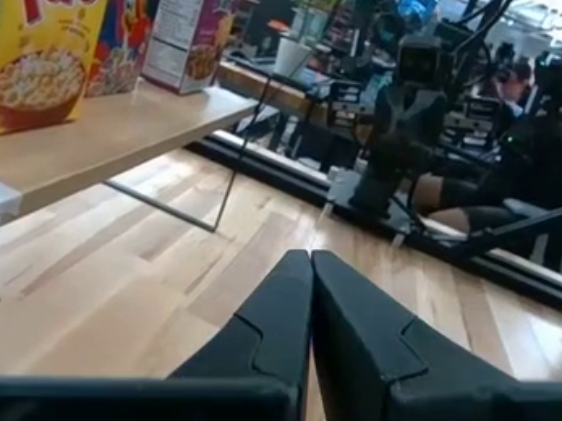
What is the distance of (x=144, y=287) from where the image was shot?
0.433m

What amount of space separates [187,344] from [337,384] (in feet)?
1.054

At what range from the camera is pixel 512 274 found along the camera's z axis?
2.513ft

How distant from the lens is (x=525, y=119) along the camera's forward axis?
207.0cm

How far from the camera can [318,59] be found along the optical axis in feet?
6.861

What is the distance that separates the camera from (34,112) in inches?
9.69

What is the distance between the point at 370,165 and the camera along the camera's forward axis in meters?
0.758

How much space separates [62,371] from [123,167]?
0.454 feet

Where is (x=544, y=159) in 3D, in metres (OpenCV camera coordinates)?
(1.016, -0.198, 2.032)

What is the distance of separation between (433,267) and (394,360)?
27.32 inches

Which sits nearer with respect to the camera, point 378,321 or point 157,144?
point 378,321

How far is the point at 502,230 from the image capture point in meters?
0.745

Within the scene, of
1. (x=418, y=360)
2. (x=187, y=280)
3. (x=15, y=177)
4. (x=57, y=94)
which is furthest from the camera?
(x=187, y=280)

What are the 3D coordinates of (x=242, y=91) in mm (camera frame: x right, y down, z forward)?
(-140, -425, 1849)

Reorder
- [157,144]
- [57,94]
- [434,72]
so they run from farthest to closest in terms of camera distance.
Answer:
[434,72]
[157,144]
[57,94]

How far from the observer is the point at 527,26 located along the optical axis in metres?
4.673

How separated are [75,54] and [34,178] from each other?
0.273 feet

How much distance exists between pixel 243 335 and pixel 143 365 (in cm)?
30.8

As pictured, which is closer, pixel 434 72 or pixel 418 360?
pixel 418 360

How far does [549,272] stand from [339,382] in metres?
0.866

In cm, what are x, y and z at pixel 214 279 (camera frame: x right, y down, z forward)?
(-6.1, 6.3, 48.6)

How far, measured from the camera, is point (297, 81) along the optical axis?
2.049m

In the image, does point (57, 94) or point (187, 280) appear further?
point (187, 280)
